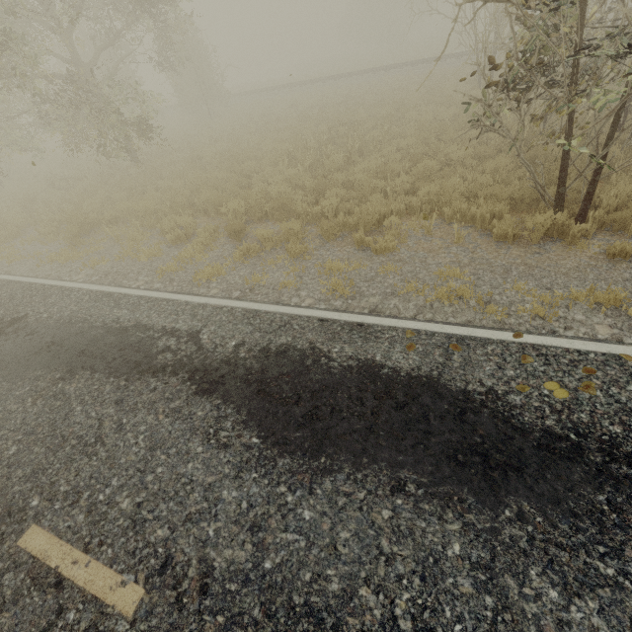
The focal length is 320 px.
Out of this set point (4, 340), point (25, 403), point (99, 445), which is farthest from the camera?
point (4, 340)

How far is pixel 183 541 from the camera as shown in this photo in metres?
2.75

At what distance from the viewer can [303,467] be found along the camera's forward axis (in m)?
3.06

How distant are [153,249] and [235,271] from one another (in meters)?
2.86

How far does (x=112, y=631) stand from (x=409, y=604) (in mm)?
2220

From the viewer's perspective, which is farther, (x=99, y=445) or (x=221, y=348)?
(x=221, y=348)

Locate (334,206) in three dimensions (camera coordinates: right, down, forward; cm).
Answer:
(44, -263, 761)

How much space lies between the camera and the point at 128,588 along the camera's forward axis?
2557 mm

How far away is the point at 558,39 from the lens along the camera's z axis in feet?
16.5

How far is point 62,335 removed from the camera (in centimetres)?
550

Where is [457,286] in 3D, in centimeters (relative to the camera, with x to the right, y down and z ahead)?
(222, -46, 494)

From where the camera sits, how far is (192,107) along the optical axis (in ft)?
73.8

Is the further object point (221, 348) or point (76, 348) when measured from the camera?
point (76, 348)

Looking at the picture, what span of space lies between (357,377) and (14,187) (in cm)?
2071

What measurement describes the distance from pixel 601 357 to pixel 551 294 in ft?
4.42

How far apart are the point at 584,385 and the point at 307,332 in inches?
126

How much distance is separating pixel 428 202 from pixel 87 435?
7540 millimetres

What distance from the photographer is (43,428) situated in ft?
13.0

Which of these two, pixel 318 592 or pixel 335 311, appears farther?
pixel 335 311

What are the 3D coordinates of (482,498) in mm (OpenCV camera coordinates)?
(1384, 1516, 2629)

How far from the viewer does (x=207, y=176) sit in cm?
1104

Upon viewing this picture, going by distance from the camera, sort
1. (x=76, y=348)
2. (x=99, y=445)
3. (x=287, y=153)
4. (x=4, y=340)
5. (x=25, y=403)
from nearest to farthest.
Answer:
(x=99, y=445)
(x=25, y=403)
(x=76, y=348)
(x=4, y=340)
(x=287, y=153)

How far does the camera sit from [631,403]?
10.0ft
